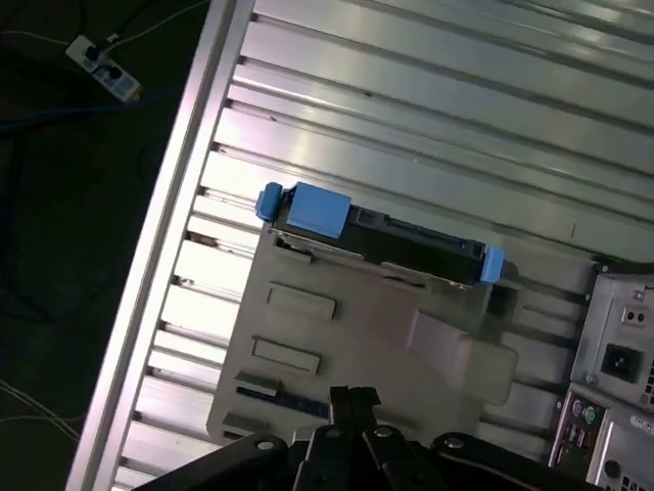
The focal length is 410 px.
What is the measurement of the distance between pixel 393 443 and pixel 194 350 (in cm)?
27.4

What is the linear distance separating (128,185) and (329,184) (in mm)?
1008

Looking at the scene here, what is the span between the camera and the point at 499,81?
0.352 m

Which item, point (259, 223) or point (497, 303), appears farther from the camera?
point (259, 223)

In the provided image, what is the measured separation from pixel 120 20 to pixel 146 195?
525mm

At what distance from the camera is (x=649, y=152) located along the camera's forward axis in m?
0.350

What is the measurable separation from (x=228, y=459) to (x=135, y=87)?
4.245 feet

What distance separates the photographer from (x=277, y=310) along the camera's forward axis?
1.100ft

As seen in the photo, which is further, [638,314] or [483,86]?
[483,86]

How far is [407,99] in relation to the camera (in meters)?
0.352

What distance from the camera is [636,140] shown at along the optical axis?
35.0 centimetres

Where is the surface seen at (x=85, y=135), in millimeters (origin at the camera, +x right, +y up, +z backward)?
(-695, 332, -1167)

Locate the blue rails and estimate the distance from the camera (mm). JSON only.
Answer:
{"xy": [319, 213], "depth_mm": 188}

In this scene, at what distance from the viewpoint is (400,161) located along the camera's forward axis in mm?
350

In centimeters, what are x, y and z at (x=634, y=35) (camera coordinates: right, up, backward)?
(27.2, 18.8, -35.3)

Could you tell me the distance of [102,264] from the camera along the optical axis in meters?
1.166

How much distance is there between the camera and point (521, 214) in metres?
0.349

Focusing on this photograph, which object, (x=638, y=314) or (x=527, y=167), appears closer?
(x=638, y=314)
